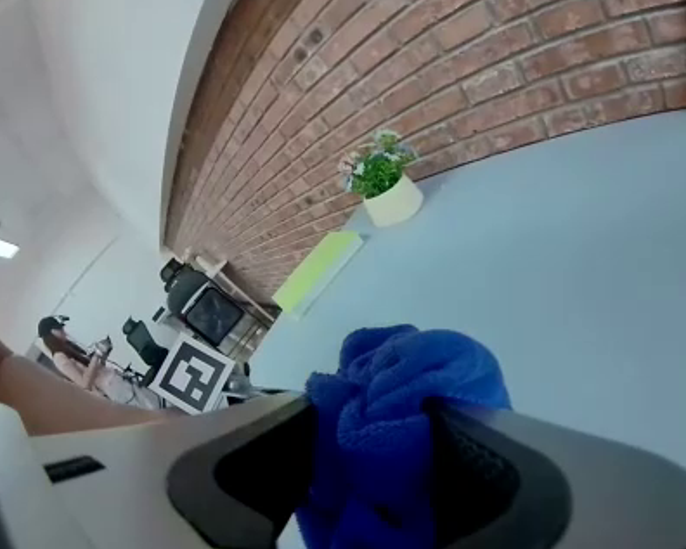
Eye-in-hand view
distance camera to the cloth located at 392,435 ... 0.072 meters
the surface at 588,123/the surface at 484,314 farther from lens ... The surface at 588,123
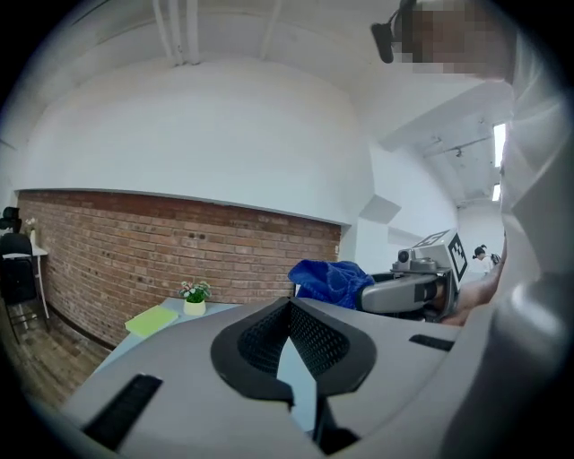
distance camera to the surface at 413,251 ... 0.171 meters
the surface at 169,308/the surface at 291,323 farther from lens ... The surface at 169,308
